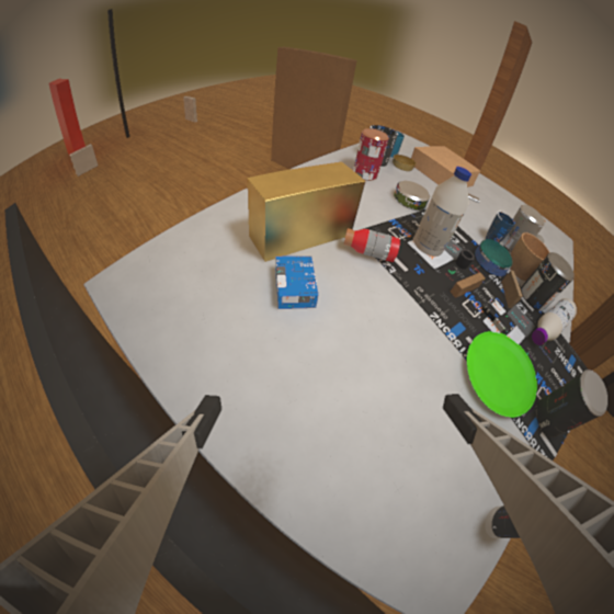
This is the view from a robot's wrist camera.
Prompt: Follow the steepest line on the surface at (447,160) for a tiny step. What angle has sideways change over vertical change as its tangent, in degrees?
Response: roughly 90 deg

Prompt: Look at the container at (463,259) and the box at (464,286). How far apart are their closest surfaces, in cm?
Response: roughly 3.0 cm

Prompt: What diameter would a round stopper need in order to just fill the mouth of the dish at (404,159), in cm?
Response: roughly 6.5 cm

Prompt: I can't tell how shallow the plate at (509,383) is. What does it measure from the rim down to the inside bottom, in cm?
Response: roughly 0.8 cm

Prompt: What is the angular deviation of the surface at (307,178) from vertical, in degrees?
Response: roughly 90 deg

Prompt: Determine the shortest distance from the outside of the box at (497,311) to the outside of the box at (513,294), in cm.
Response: roughly 3.5 cm

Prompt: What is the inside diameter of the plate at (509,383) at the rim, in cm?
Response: roughly 14.7 cm

